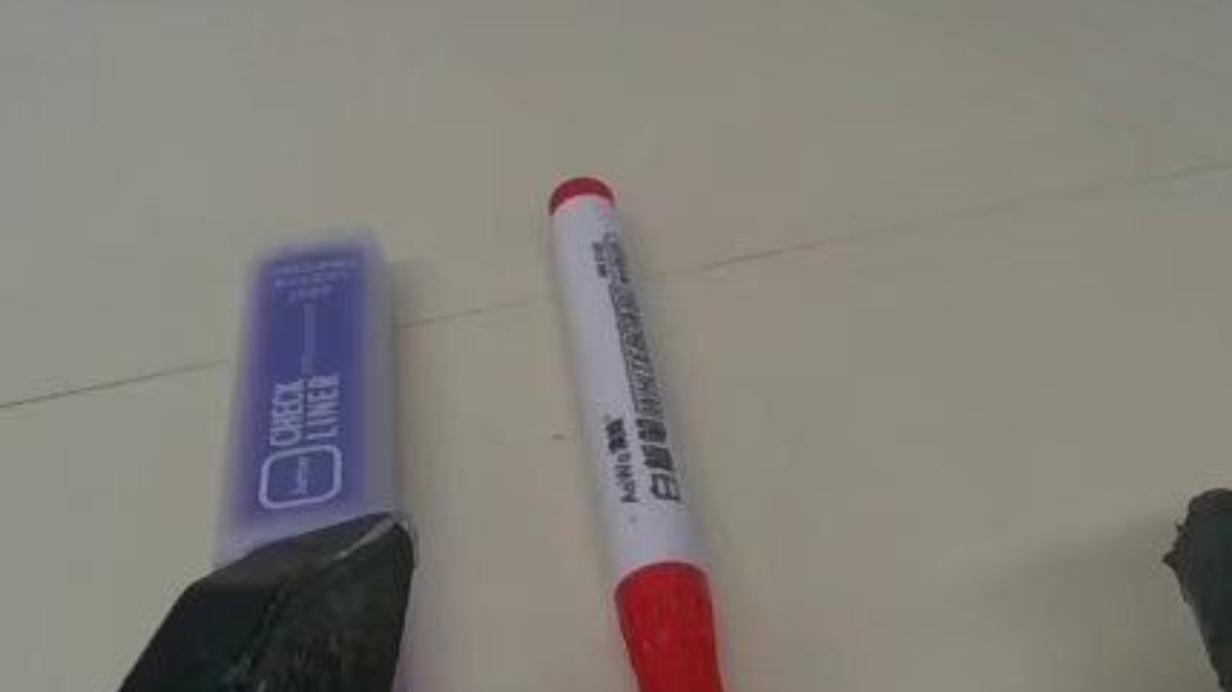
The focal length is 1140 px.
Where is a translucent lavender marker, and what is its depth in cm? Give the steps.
Pixel: (314, 371)
Opposite edges: (234, 399), (392, 394)
Span in pixels = sqrt((392 - 234)^2 + (399 - 394)^2) = 158 px
Real span ≈ 2.8 cm
Distance from the camera = focal length * real span / span in pixels = 1140 * 2.8 / 158 = 20.2 cm
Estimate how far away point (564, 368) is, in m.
0.23
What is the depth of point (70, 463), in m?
0.22
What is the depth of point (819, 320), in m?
0.24
